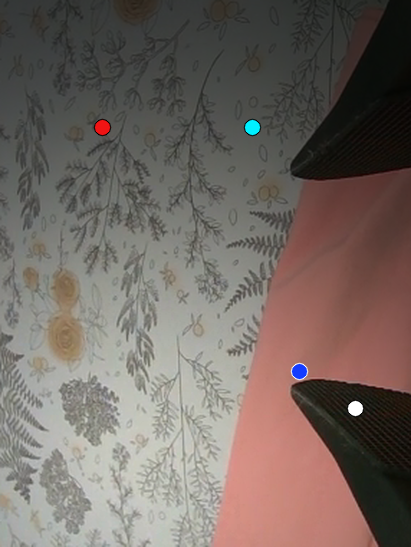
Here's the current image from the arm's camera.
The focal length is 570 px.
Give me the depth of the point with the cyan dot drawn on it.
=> 0.348 m
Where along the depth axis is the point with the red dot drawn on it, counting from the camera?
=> 0.408 m
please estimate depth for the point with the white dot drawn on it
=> 0.116 m
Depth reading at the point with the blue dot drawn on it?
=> 0.344 m
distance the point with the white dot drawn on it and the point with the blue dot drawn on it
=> 0.232 m
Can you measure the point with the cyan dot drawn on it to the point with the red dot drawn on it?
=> 0.119 m
